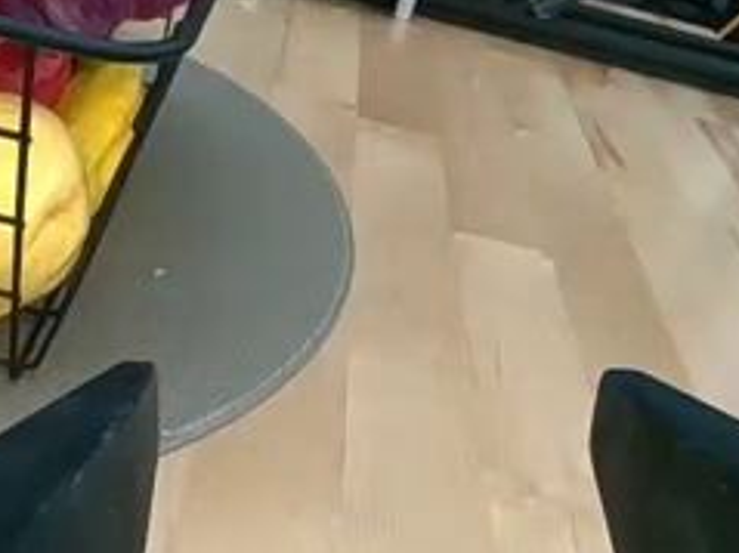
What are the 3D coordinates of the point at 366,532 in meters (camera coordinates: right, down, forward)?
(-0.002, 0.078, 0.310)

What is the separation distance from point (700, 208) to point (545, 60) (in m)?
0.200

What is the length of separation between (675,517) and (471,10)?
0.678 meters

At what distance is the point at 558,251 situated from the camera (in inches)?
19.63

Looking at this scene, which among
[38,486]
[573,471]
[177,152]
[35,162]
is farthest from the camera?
[177,152]

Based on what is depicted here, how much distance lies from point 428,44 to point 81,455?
2.103 ft

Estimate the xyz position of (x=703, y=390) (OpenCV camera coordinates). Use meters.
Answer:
(0.137, 0.047, 0.429)

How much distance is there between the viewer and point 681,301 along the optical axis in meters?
0.489

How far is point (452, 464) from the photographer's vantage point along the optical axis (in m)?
0.349

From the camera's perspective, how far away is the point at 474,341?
417 mm

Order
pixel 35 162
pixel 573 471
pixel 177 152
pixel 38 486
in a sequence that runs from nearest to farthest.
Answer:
pixel 38 486 → pixel 35 162 → pixel 573 471 → pixel 177 152

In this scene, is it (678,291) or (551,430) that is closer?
(551,430)

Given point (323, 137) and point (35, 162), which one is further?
point (323, 137)

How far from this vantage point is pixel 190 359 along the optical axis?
0.352 metres

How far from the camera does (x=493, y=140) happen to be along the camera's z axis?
58.9 centimetres

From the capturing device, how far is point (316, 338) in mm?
386

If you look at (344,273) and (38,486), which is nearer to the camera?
(38,486)

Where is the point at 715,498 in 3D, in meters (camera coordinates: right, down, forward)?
(0.027, 0.017, 0.082)

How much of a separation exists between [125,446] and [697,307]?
43.4 centimetres

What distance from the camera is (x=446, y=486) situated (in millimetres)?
339

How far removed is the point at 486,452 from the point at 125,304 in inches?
5.58

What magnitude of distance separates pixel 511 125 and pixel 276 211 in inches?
8.38

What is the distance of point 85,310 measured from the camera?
356 mm
